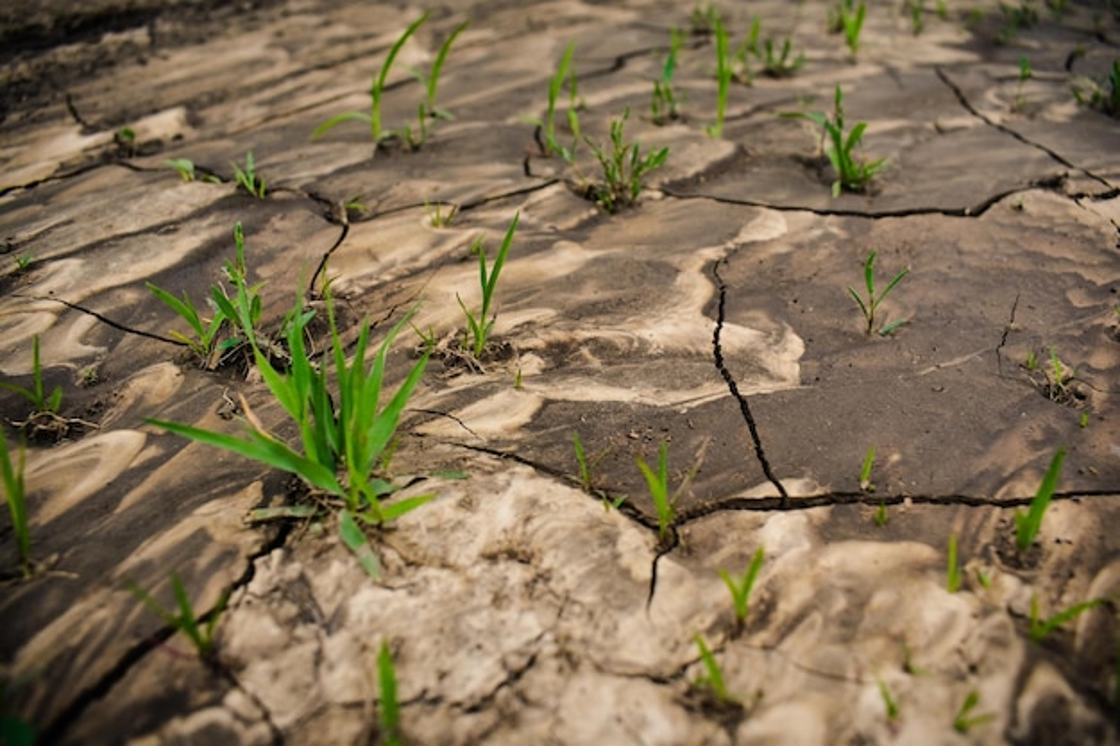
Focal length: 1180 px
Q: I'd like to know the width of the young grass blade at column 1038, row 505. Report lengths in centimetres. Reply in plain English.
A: The young grass blade at column 1038, row 505 is approximately 0.7 cm in width.
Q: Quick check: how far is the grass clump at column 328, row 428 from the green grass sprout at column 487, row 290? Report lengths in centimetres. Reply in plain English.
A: The estimated distance from the green grass sprout at column 487, row 290 to the grass clump at column 328, row 428 is 13.6 cm.
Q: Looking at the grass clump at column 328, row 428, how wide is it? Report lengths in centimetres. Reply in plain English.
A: For the grass clump at column 328, row 428, the width is 13.2 cm.
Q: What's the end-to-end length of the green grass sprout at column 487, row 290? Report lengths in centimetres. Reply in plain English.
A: End to end, the green grass sprout at column 487, row 290 spans about 8.5 cm.
